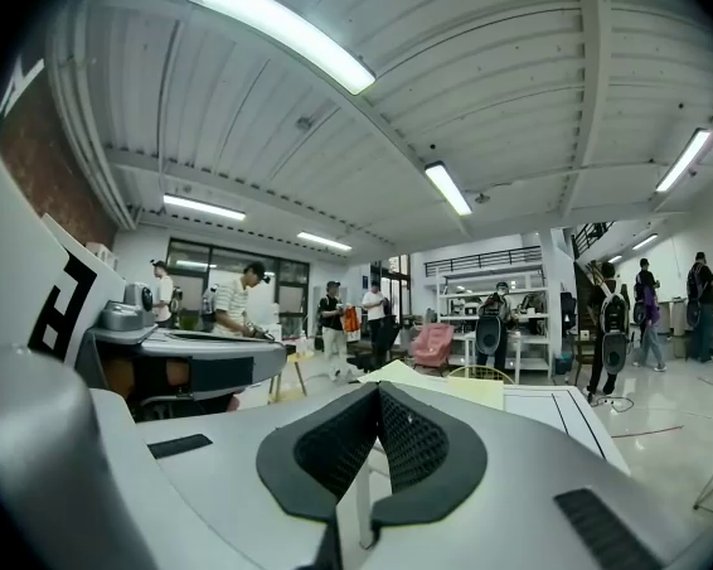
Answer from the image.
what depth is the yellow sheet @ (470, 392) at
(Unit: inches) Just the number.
21.8
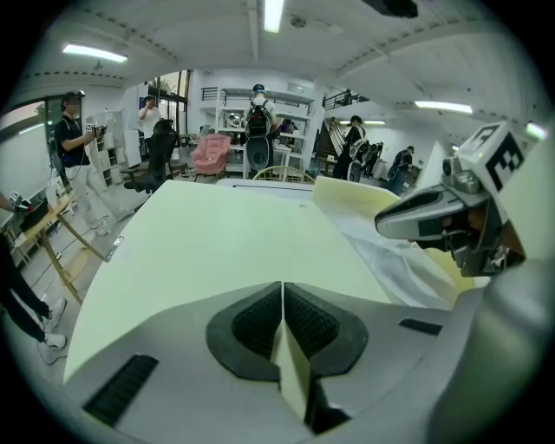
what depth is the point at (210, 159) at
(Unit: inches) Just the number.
79.1
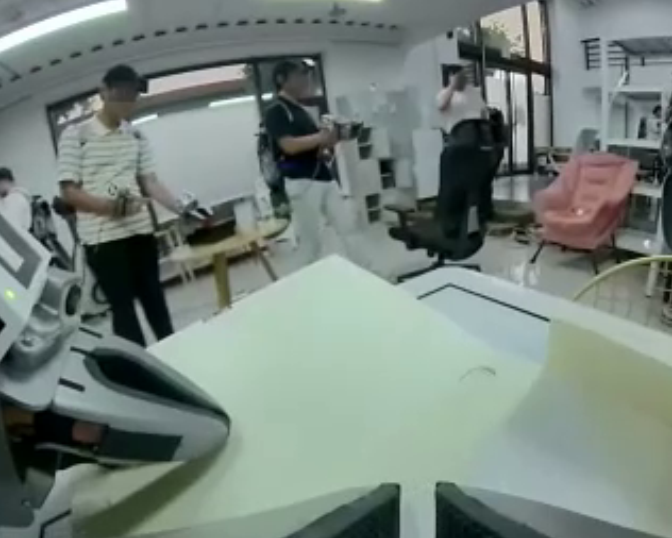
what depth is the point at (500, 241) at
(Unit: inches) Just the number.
111.2
